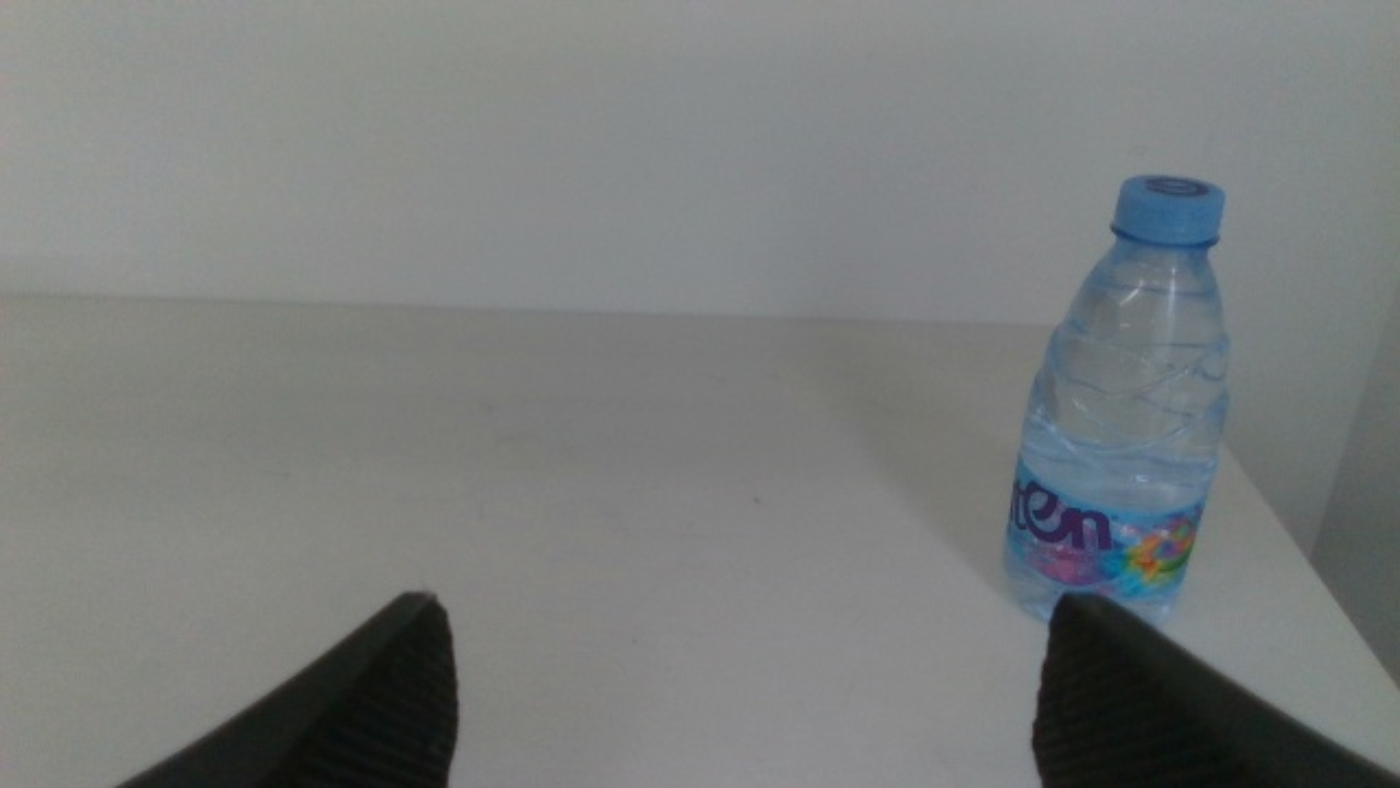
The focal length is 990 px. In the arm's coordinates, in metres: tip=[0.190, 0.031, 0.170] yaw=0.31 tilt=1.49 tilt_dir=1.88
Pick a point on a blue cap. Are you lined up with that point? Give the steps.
Blue cap: pixel (1169, 211)
Going straight down, the gripper lands: below the picture
Gap right in the picture ≈ 0.135 m
Gap up in the picture ≈ 0.206 m
Picture right, in the arm's axes = (cos(yaw), sin(yaw)) = (cos(0.31), sin(0.31)) = (0.952, 0.305)
Picture up, in the arm's axes = (-sin(yaw), cos(yaw)) = (-0.305, 0.952)
Move = gap right * picture right + gap up * picture up = 0.135 * (0.952, 0.305) + 0.206 * (-0.305, 0.952) = (0.066, 0.237) m
Goal = tip + move = (0.190, 0.031) + (0.066, 0.237) = (0.256, 0.268) m
Distance to move = sqrt(0.066^2 + 0.237^2) = 0.246 m
Lined up (within 0.02 m)? 0.246 >= 0.02, so no
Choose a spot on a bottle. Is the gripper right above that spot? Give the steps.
Bottle: pixel (1129, 401)
Going straight down, the gripper lands: below the picture
Gap right in the picture ≈ 0.133 m
Gap up in the picture ≈ 0.201 m
Picture right, in the arm's axes = (cos(yaw), sin(yaw)) = (cos(0.31), sin(0.31)) = (0.952, 0.305)
Picture up, in the arm's axes = (-sin(yaw), cos(yaw)) = (-0.305, 0.952)
Move = gap right * picture right + gap up * picture up = 0.133 * (0.952, 0.305) + 0.201 * (-0.305, 0.952) = (0.065, 0.232) m
Goal = tip + move = (0.190, 0.031) + (0.065, 0.232) = (0.255, 0.263) m
Distance to move = sqrt(0.065^2 + 0.232^2) = 0.241 m
Lined up (within 0.02 m)? 0.241 >= 0.02, so no
